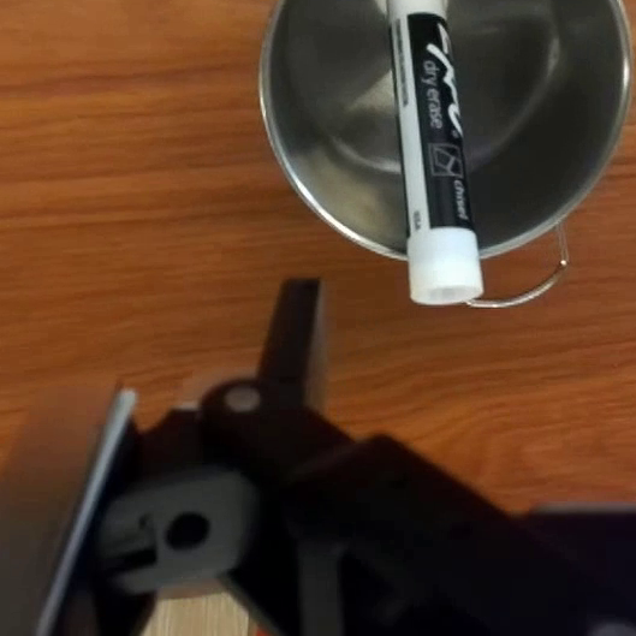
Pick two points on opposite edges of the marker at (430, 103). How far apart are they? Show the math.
Physical size ≈ 1.4 cm
Opposite edges: (397, 106), (457, 101)
Size in pixels = √((457 − 397)² + (106 − 101)²) = 60 px
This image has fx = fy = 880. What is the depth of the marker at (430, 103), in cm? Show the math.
Distance = focal length × physical size / size in pixels = 880 × 1.4 / 60 = 20.5 cm
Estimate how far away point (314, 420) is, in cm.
11.2
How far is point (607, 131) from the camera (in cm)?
23.3
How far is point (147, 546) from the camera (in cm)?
10.7
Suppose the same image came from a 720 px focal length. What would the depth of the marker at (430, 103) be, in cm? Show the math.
Distance = focal length × physical size / size in pixels = 720 × 1.4 / 60 = 16.8 cm
